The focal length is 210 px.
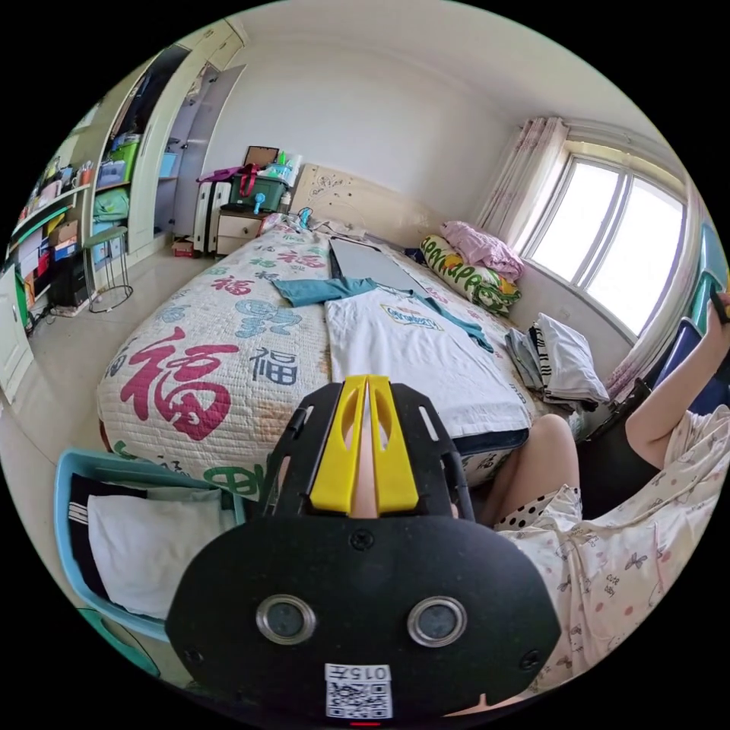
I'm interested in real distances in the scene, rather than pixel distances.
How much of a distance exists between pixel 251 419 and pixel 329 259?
43.79 inches

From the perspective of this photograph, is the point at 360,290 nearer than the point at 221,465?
No

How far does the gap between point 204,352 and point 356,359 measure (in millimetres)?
334

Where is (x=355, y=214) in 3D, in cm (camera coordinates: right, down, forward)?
(-16.6, -198.8, 225.2)

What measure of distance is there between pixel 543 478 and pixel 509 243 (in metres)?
2.585

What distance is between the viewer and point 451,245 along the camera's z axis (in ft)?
6.785

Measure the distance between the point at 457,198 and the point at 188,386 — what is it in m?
3.508

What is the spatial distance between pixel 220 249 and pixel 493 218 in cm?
327.5

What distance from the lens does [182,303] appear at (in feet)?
1.392

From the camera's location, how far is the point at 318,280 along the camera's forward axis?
80.4 cm

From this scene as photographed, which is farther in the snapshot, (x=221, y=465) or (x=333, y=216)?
(x=333, y=216)

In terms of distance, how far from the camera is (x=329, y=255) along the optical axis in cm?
124.1

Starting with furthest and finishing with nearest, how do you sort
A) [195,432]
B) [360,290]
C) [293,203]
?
[293,203] > [360,290] > [195,432]

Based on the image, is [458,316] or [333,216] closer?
[458,316]

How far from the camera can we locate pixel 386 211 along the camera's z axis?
89.85 inches

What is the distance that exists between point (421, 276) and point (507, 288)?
3.063 feet

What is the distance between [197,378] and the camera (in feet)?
1.010

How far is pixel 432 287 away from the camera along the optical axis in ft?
5.015

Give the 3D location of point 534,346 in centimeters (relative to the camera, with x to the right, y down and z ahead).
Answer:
(89.8, -15.1, 95.2)

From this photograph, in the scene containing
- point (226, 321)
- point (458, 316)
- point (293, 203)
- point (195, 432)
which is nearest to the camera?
point (195, 432)

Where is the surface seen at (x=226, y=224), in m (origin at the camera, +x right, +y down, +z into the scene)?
(-1.494, -1.564, 1.624)

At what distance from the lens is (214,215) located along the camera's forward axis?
1.603 meters

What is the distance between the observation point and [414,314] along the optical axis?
0.849 meters
